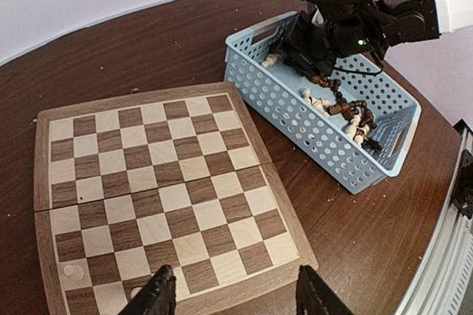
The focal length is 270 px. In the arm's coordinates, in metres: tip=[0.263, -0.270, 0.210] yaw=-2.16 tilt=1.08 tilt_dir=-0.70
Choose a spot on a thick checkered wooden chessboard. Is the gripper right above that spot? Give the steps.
Thick checkered wooden chessboard: at (154, 179)
Spot straight below the gripper: (199, 298)
Error right in the picture ≈ -0.059 m
Error up in the picture ≈ 0.123 m
Picture right, in the arm's axes = (cos(yaw), sin(yaw)) = (cos(-2.16), sin(-2.16)) = (-0.556, -0.831)
Picture up, in the arm's axes = (-sin(yaw), cos(yaw)) = (0.831, -0.556)
Move = error right × picture right + error up × picture up = -0.059 × (-0.556, -0.831) + 0.123 × (0.831, -0.556) = (0.135, -0.019) m
Goal = tip + move = (0.263, -0.270) + (0.135, -0.019) = (0.398, -0.289) m
Length of the move = √(0.135² + (-0.019)²) = 0.136 m
Lined up (within 0.02 m)? 0.136 ≥ 0.02, so no
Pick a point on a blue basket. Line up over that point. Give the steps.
Blue basket: at (270, 90)
Spot straight below the gripper: (199, 298)
Error right in the picture ≈ 0.071 m
Error up in the picture ≈ 0.253 m
Picture right, in the arm's axes = (cos(yaw), sin(yaw)) = (cos(-2.16), sin(-2.16)) = (-0.556, -0.831)
Picture up, in the arm's axes = (-sin(yaw), cos(yaw)) = (0.831, -0.556)
Move = error right × picture right + error up × picture up = 0.071 × (-0.556, -0.831) + 0.253 × (0.831, -0.556) = (0.171, -0.200) m
Goal = tip + move = (0.263, -0.270) + (0.171, -0.200) = (0.434, -0.470) m
Length of the move = √(0.171² + (-0.200)²) = 0.263 m
Already lined up (within 0.02 m)? 0.263 ≥ 0.02, so no
